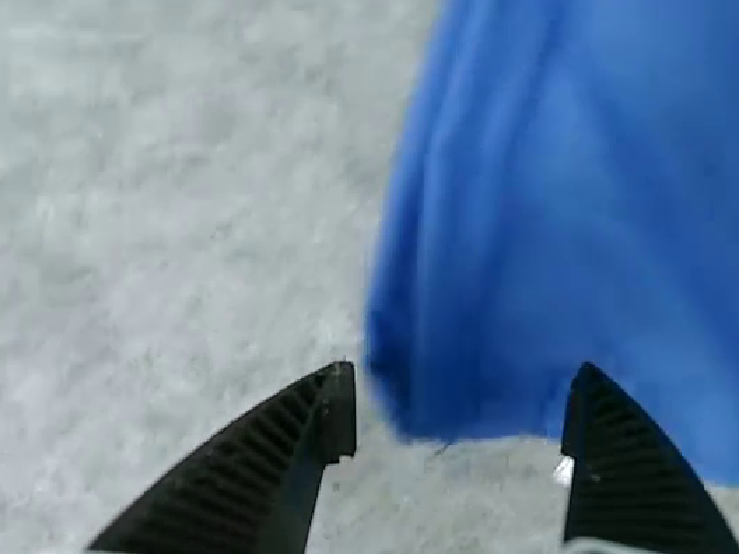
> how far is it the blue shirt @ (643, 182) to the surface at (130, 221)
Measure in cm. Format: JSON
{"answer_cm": 11.2}
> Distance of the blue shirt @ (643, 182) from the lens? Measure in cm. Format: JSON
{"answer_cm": 13.3}
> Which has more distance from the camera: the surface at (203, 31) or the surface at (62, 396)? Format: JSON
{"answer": "surface at (62, 396)"}
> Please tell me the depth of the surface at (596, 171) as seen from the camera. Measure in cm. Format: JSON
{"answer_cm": 13.3}
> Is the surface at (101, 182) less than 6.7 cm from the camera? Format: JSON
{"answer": false}
